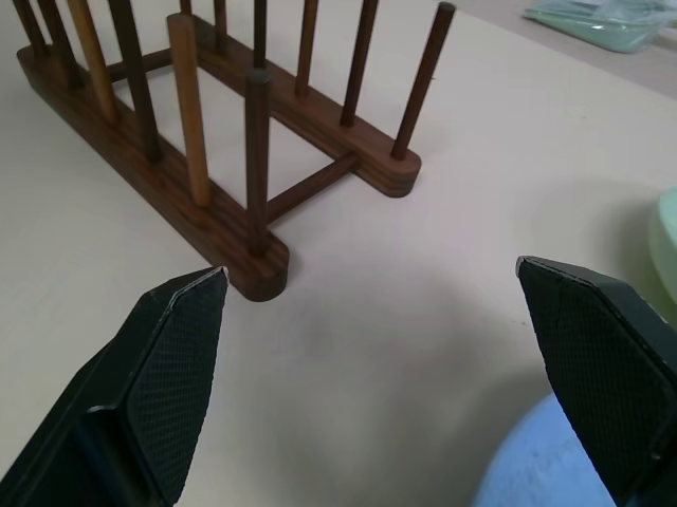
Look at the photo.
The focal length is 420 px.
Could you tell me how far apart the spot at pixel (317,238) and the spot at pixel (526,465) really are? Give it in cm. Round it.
12 cm.
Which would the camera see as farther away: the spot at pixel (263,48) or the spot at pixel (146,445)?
The spot at pixel (263,48).
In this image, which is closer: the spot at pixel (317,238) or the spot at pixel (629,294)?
The spot at pixel (629,294).
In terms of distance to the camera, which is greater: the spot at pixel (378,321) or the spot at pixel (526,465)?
The spot at pixel (378,321).
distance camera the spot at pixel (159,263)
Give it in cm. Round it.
18 cm.
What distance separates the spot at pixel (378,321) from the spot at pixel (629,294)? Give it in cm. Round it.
11 cm.
